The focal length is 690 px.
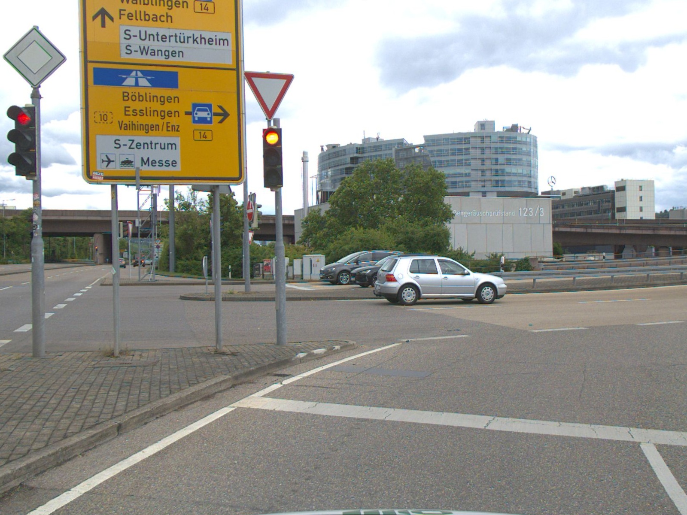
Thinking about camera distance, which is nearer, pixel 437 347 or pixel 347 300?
pixel 437 347

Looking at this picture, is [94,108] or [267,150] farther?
[267,150]

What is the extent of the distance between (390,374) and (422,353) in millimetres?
2153

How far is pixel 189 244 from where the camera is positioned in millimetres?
64157

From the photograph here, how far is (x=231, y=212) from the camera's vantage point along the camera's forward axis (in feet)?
187

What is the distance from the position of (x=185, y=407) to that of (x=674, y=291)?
23255 mm

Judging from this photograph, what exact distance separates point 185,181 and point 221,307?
34.4ft

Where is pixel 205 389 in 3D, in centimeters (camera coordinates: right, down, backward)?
(-143, 129, -720)

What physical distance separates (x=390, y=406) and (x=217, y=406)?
172 centimetres

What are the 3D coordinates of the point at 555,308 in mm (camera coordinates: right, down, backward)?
(5880, 1356, -19075)

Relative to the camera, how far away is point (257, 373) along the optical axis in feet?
27.5

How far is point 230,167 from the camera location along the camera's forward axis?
1021 centimetres

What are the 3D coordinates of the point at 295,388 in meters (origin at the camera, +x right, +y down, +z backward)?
(-0.54, 1.41, -7.87)

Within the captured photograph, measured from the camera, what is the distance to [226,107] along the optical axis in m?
10.3

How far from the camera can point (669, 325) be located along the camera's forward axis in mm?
14720

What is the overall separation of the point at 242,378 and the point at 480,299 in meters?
14.2

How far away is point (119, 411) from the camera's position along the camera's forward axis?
6.23m

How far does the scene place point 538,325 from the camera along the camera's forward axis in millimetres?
15010

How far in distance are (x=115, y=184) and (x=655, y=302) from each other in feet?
56.3

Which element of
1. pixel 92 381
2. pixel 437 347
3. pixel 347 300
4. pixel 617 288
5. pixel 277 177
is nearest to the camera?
pixel 92 381

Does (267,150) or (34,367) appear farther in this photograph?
(267,150)

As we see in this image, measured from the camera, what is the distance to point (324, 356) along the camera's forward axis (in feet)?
33.8

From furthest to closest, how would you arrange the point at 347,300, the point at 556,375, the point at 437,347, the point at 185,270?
1. the point at 185,270
2. the point at 347,300
3. the point at 437,347
4. the point at 556,375
